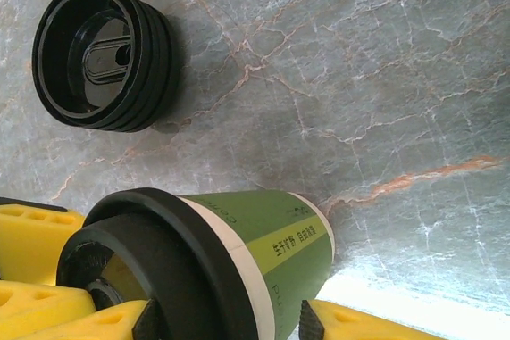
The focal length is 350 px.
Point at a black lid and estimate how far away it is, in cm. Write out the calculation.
Position in the image: (105, 64)
Edges: (34, 44), (179, 65)
Size in pixels = sqrt((179 - 34)^2 + (65 - 44)^2) = 147 px
Physical size: about 9.7 cm
Depth = focal length * physical size / size in pixels = 350 * 9.7 / 147 = 23.1 cm
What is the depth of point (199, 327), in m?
0.091
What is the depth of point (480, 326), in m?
0.158
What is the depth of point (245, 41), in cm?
21.2
